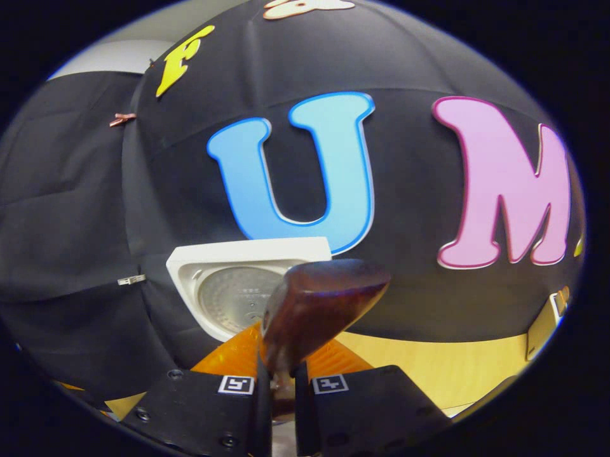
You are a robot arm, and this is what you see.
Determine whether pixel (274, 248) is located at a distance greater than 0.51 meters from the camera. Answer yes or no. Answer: No
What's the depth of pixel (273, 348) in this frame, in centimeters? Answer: 6.9 centimeters
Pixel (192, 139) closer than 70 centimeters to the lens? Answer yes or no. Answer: Yes
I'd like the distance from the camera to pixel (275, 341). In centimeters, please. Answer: 6.7 centimeters
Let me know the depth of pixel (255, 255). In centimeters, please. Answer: 23.2 centimeters
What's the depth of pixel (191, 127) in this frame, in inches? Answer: 14.5 inches
